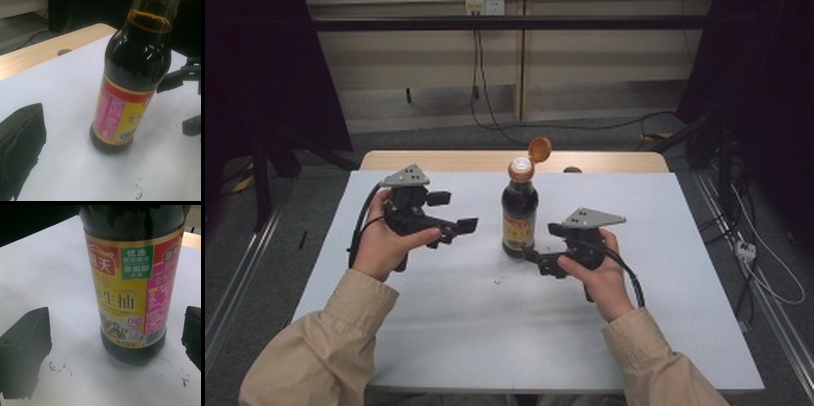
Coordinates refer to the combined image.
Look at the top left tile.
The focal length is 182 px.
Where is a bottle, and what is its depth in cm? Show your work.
Position in the image: (129, 84)
Endpoints: (104, 65), (163, 76)
Span in the image = sqrt((163 - 104)^2 + (76 - 65)^2) = 60 px
True span: about 5.7 cm
Distance from the camera = focal length * true span / span in the image = 182 * 5.7 / 60 = 17.3 cm
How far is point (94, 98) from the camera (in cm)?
34.7
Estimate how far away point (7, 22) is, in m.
1.818
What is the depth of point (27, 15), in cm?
199.7
